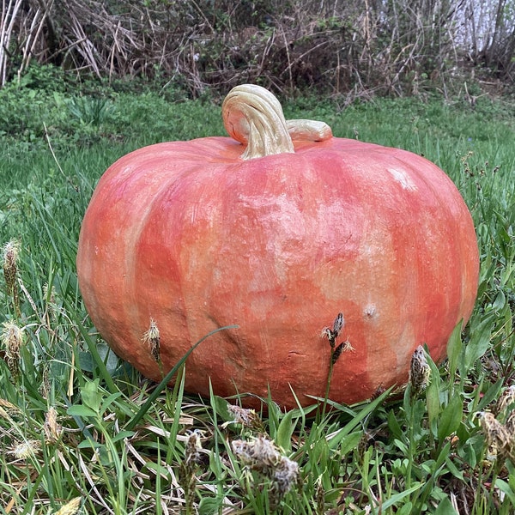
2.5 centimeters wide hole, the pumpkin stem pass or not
No.
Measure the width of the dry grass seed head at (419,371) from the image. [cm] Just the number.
1.2
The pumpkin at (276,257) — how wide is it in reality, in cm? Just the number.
27.3
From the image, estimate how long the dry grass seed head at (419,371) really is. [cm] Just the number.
2.7
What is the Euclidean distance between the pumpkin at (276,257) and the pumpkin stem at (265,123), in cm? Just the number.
13.6
